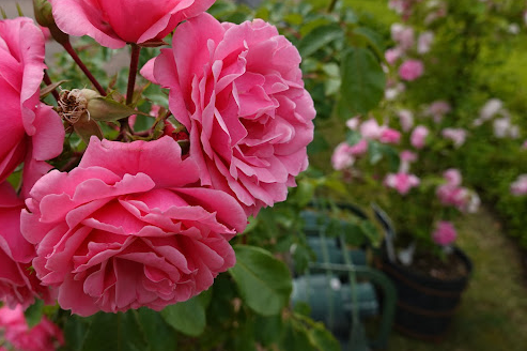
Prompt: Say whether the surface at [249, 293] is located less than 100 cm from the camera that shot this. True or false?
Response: true

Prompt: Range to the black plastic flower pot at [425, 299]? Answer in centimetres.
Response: 179

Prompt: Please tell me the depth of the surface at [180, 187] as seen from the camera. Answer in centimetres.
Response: 43

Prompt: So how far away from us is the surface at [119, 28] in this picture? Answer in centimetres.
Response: 44

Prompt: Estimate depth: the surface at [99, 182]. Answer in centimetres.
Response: 40

